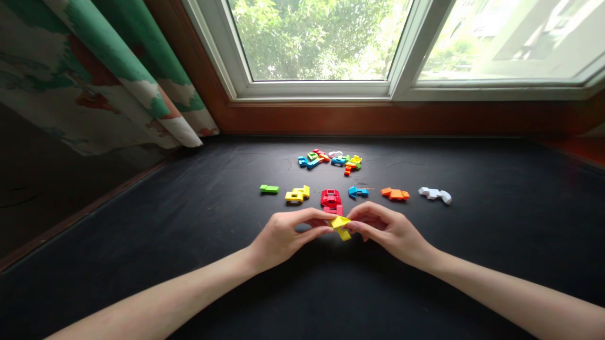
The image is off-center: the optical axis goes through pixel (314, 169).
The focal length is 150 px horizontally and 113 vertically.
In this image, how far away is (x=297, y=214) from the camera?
0.633ft

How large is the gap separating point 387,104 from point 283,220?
0.541 m

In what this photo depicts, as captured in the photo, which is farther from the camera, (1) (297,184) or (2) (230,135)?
(2) (230,135)

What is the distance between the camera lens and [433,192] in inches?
12.28

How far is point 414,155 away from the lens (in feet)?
1.535

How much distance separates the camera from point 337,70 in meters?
3.624

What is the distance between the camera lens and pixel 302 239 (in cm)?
19.3

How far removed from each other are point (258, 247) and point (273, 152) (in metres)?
0.353

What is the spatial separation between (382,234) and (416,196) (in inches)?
7.23

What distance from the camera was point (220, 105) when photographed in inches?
19.33

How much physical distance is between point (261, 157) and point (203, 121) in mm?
267

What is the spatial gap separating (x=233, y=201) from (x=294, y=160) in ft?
0.681

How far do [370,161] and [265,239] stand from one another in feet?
1.203

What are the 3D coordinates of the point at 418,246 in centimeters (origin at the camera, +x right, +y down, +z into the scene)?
(12.9, 12.7, 18.3)

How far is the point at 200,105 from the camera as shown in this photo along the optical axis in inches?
17.68

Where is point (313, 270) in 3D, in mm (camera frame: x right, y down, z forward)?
(-2, 184, 203)

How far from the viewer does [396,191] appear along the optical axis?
1.012ft

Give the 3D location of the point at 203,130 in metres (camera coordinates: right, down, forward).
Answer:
(-0.386, -0.181, 0.513)

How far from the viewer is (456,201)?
1.013ft
